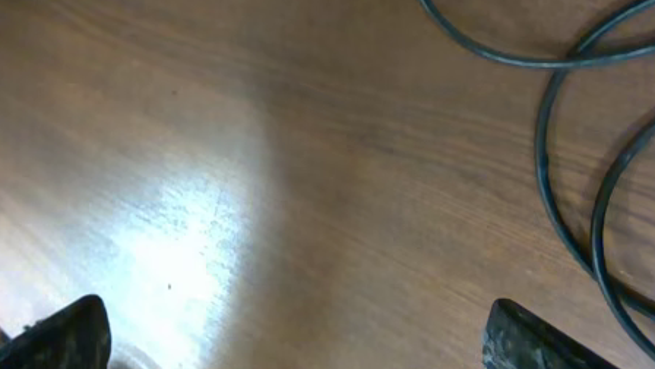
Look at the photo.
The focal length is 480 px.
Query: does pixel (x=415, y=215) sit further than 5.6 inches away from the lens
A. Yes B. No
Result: A. Yes
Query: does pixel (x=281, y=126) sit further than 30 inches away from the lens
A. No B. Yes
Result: A. No
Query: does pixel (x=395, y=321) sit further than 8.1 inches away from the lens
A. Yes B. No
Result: A. Yes
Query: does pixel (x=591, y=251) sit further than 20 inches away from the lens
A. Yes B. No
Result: B. No
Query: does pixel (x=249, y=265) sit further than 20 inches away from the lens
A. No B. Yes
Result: A. No
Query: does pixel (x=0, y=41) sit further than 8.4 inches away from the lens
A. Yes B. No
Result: A. Yes
